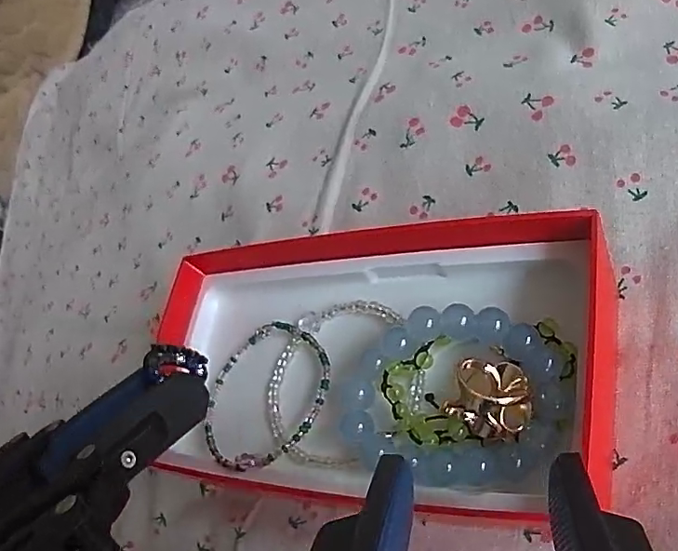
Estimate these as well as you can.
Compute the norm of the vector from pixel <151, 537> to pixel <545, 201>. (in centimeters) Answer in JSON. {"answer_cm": 25}
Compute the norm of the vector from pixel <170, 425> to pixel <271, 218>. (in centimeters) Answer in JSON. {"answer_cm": 16}
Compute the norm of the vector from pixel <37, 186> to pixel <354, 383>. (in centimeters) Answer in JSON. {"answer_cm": 64}
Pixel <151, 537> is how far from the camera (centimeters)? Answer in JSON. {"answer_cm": 26}
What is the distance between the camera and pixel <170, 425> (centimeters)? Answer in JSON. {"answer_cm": 18}
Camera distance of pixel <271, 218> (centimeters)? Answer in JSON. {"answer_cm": 32}
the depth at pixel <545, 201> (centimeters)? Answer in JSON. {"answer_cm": 23}
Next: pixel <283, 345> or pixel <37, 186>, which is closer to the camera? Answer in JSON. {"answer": "pixel <283, 345>"}
